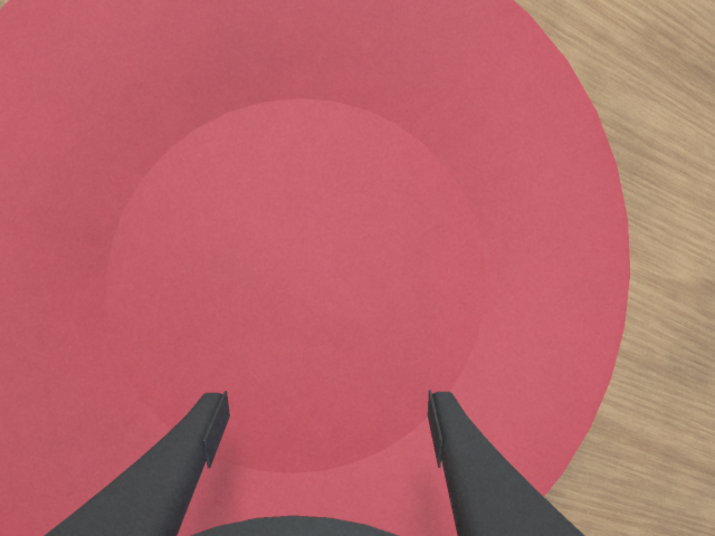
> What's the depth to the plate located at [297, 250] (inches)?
About 6.2 inches.
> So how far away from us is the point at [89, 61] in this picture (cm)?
12.9 centimetres, roughly.
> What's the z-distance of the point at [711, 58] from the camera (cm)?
It's roughly 18.7 centimetres from the lens.
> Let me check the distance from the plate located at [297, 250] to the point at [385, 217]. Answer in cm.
The distance is about 3.2 centimetres.
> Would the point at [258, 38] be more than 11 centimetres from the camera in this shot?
yes
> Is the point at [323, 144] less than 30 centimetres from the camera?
yes
